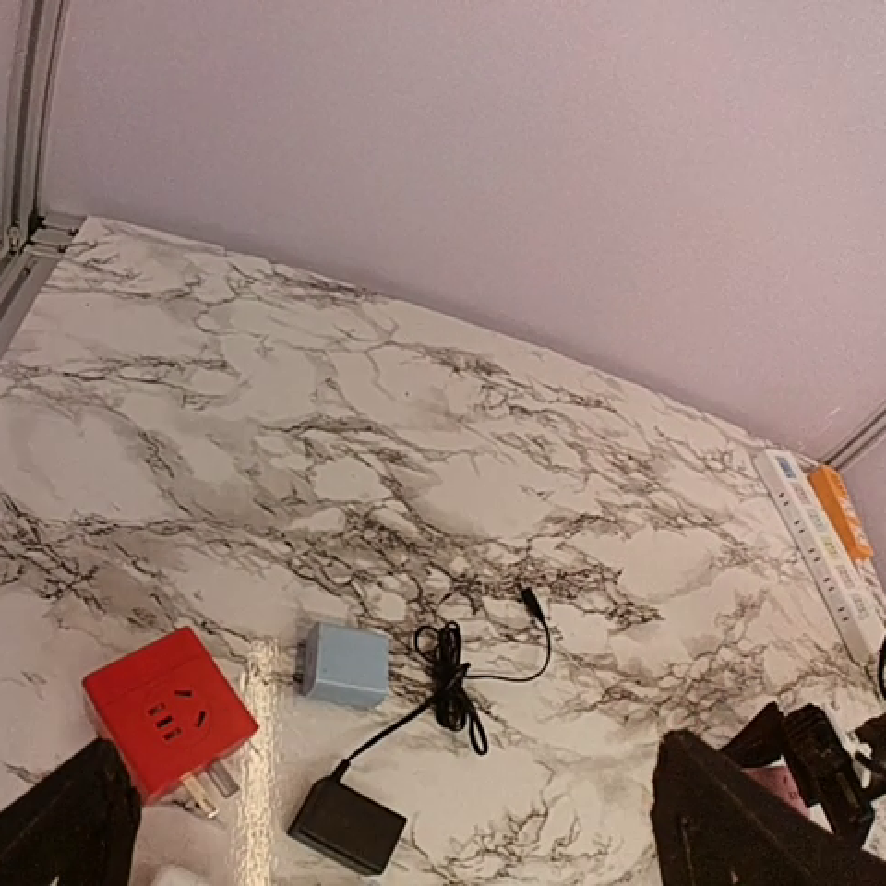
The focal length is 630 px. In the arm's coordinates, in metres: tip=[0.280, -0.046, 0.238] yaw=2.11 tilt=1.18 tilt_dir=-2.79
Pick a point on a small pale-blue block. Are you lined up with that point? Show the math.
Small pale-blue block: at (344, 656)
Going straight down, the gripper lands at: (202, 851)
Offset right in the image ≈ 0.062 m
Offset up in the image ≈ 0.112 m
Image right, in the arm's axes = (cos(yaw), sin(yaw)) = (cos(2.11), sin(2.11)) = (-0.513, 0.858)
Image up, in the arm's axes = (-sin(yaw), cos(yaw)) = (-0.858, -0.513)
Move = offset right × image right + offset up × image up = 0.062 × (-0.513, 0.858) + 0.112 × (-0.858, -0.513) = (-0.128, -0.004) m
New position = tip + move = (0.280, -0.046) + (-0.128, -0.004) = (0.152, -0.050) m
Length of the move = √((-0.128)² + (-0.004)²) = 0.128 m
Lined up (within 0.02 m)? 0.128 ≥ 0.02, so no
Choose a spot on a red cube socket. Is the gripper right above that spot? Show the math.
Red cube socket: at (163, 700)
Going straight down, the gripper lands at: (202, 851)
Offset right in the image ≈ -0.031 m
Offset up in the image ≈ 0.061 m
Image right, in the arm's axes = (cos(yaw), sin(yaw)) = (cos(2.11), sin(2.11)) = (-0.513, 0.858)
Image up, in the arm's axes = (-sin(yaw), cos(yaw)) = (-0.858, -0.513)
Move = offset right × image right + offset up × image up = -0.031 × (-0.513, 0.858) + 0.061 × (-0.858, -0.513) = (-0.036, -0.058) m
New position = tip + move = (0.280, -0.046) + (-0.036, -0.058) = (0.244, -0.104) m
Length of the move = √((-0.036)² + (-0.058)²) = 0.068 m
Lined up (within 0.02 m)? 0.068 ≥ 0.02, so no
